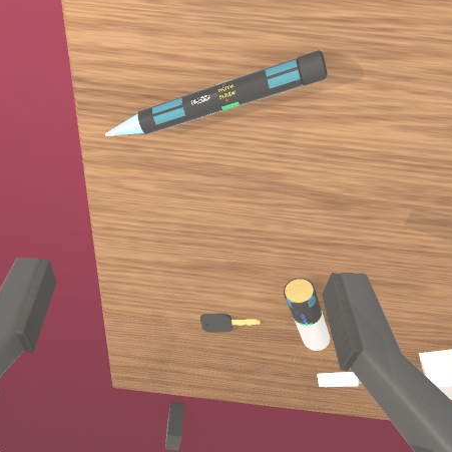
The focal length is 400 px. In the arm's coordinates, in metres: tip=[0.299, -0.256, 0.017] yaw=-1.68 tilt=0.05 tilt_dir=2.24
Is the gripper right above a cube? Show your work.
Cube: pixel (448, 373)
Spot straight below the gripper: (201, 111)
Error right in the picture ~ 0.210 m
Error up in the picture ~ -0.215 m
Picture right, in the arm's axes = (cos(yaw), sin(yaw)) = (cos(-1.68), sin(-1.68)) = (-0.109, -0.994)
Picture up, in the arm's axes = (-sin(yaw), cos(yaw)) = (0.994, -0.109)
Move = error right * picture right + error up * picture up = 0.210 * (-0.109, -0.994) + (-0.215) * (0.994, -0.109) = (-0.237, -0.185) m
New position = tip + move = (0.299, -0.256) + (-0.237, -0.185) = (0.062, -0.441) m
Distance to move = sqrt((-0.237)**2 + (-0.185)**2) = 0.301 m
Lined up (within 0.02 m)? 0.301 >= 0.02, so no
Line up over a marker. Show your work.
Marker: pixel (227, 95)
Spot straight below the gripper: (201, 111)
Error right in the picture ~ 0.010 m
Error up in the picture ~ 0.015 m
Picture right, in the arm's axes = (cos(yaw), sin(yaw)) = (cos(-1.68), sin(-1.68)) = (-0.109, -0.994)
Picture up, in the arm's axes = (-sin(yaw), cos(yaw)) = (0.994, -0.109)
Move = error right * picture right + error up * picture up = 0.010 * (-0.109, -0.994) + 0.015 * (0.994, -0.109) = (0.014, -0.012) m
New position = tip + move = (0.299, -0.256) + (0.014, -0.012) = (0.313, -0.268) m
Distance to move = sqrt(0.014**2 + (-0.012)**2) = 0.018 m
Lined up before moving (within 0.02 m)? 0.018 < 0.02, so yes
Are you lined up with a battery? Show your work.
Battery: pixel (307, 313)
Spot straight below the gripper: (201, 111)
Error right in the picture ~ 0.081 m
Error up in the picture ~ -0.141 m
Picture right, in the arm's axes = (cos(yaw), sin(yaw)) = (cos(-1.68), sin(-1.68)) = (-0.109, -0.994)
Picture up, in the arm's axes = (-sin(yaw), cos(yaw)) = (0.994, -0.109)
Move = error right * picture right + error up * picture up = 0.081 * (-0.109, -0.994) + (-0.141) * (0.994, -0.109) = (-0.149, -0.065) m
New position = tip + move = (0.299, -0.256) + (-0.149, -0.065) = (0.150, -0.321) m
Distance to move = sqrt((-0.149)**2 + (-0.065)**2) = 0.163 m
Lined up (within 0.02 m)? 0.163 >= 0.02, so no
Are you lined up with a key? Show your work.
Key: pixel (221, 323)
Spot straight below the gripper: (201, 111)
Error right in the picture ~ 0.027 m
Error up in the picture ~ -0.196 m
Picture right, in the arm's axes = (cos(yaw), sin(yaw)) = (cos(-1.68), sin(-1.68)) = (-0.109, -0.994)
Picture up, in the arm's axes = (-sin(yaw), cos(yaw)) = (0.994, -0.109)
Move = error right * picture right + error up * picture up = 0.027 * (-0.109, -0.994) + (-0.196) * (0.994, -0.109) = (-0.198, -0.005) m
New position = tip + move = (0.299, -0.256) + (-0.198, -0.005) = (0.101, -0.261) m
Distance to move = sqrt((-0.198)**2 + (-0.005)**2) = 0.198 m
Lined up (within 0.02 m)? 0.198 >= 0.02, so no
